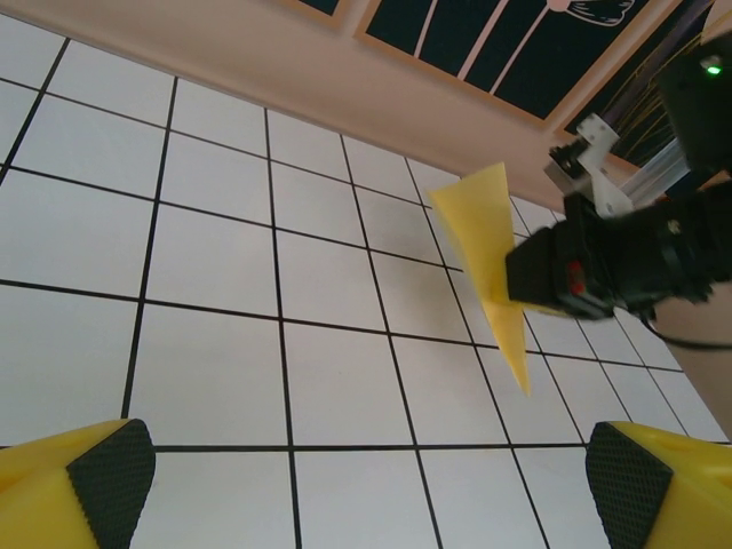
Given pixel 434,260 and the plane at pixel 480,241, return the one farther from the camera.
Pixel 434,260 is more distant.
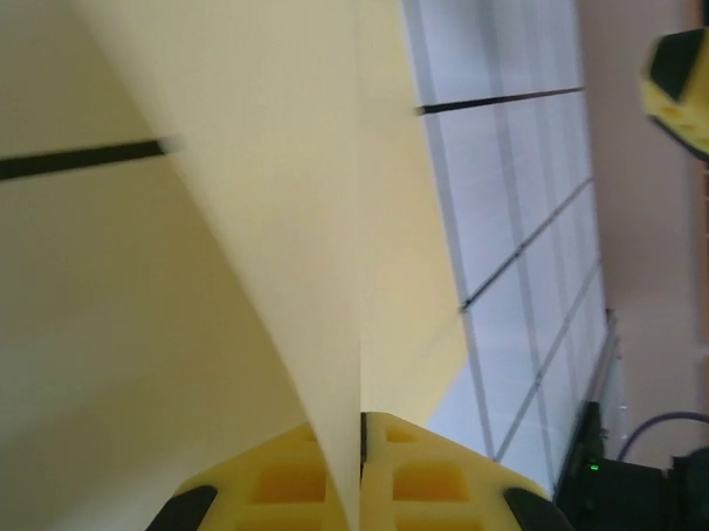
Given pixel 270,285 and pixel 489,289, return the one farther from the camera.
Pixel 489,289 is more distant.
